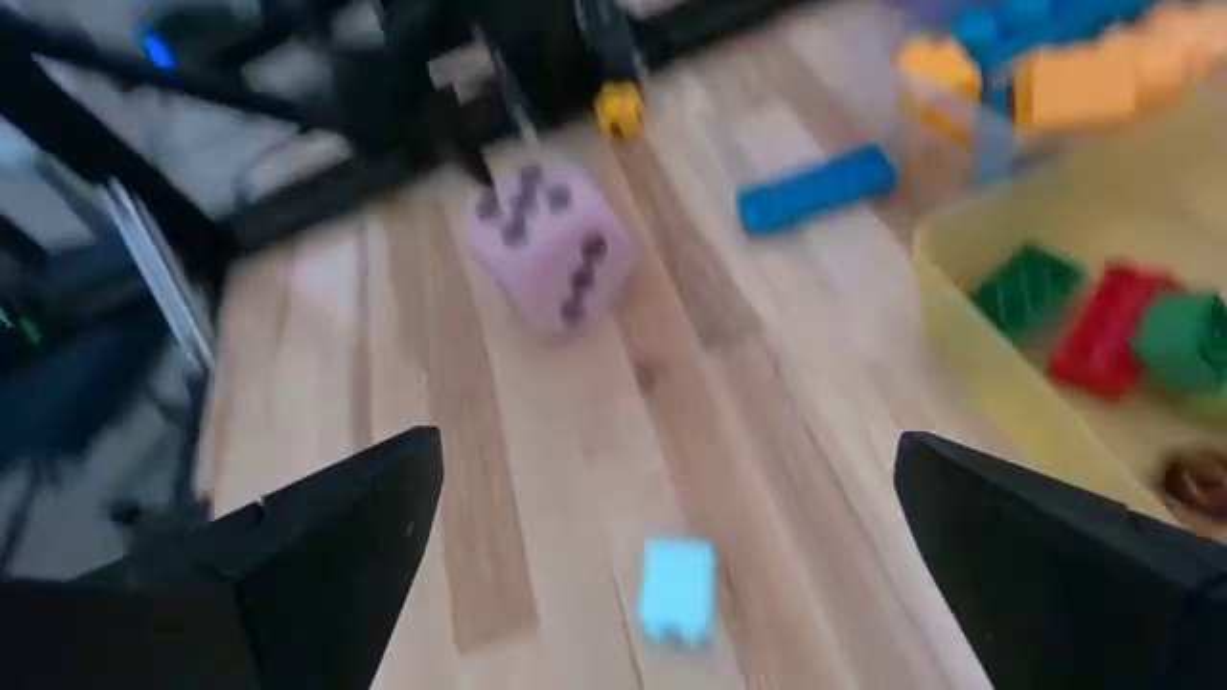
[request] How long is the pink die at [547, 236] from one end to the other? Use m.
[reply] Around 0.106 m long.
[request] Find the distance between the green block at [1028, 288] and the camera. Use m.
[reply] 0.307 m from the camera.
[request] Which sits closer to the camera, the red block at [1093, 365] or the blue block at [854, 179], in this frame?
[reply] the red block
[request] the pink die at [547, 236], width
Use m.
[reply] My estimate is 0.075 m.
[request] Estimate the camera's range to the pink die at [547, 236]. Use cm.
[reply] 35.1 cm.
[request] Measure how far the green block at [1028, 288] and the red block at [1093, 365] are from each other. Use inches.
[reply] Roughly 1.9 in.
